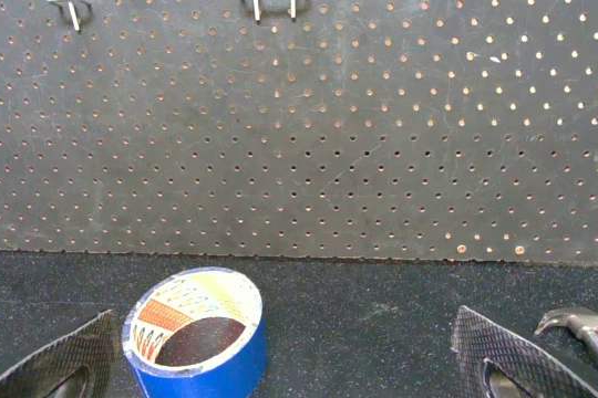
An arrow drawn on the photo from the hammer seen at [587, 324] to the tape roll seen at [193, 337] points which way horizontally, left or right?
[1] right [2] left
[2]
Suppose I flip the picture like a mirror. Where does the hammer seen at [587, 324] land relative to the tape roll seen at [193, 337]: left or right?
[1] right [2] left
[2]
